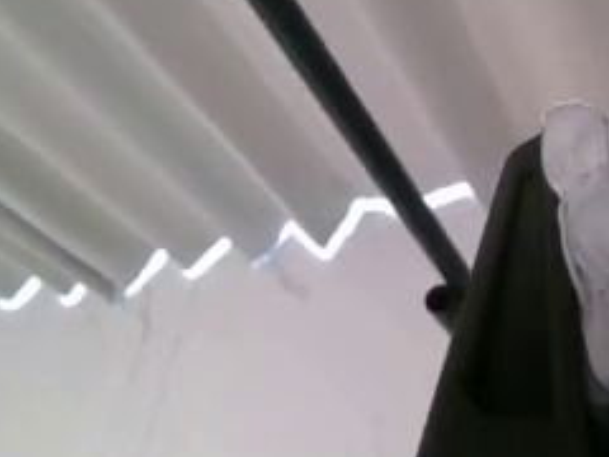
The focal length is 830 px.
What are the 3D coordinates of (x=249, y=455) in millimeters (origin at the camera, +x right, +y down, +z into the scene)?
(-86, 411, 1580)

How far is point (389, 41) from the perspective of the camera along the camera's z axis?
1.317m

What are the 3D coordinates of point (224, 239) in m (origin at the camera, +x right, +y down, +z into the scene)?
(-0.156, 0.022, 1.852)

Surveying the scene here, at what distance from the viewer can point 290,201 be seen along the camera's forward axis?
5.636 feet

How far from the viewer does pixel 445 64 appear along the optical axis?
1367 millimetres

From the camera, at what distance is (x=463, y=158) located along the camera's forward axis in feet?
4.970

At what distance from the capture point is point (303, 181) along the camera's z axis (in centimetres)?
168.9

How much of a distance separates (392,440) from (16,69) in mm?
888

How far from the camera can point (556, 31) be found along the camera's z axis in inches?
49.85

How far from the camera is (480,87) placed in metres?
1.403

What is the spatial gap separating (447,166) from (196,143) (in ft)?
1.536

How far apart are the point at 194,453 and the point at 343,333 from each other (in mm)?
351

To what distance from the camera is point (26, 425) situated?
192.3 centimetres

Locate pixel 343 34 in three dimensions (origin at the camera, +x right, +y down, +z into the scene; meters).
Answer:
(0.067, -0.311, 1.324)

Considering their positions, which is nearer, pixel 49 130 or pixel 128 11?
pixel 128 11

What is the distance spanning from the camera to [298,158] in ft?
5.392

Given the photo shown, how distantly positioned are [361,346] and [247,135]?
449mm

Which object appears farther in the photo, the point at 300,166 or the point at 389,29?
the point at 300,166

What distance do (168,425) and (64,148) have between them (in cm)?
56.3

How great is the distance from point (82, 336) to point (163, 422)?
373 mm

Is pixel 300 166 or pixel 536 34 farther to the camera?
pixel 300 166
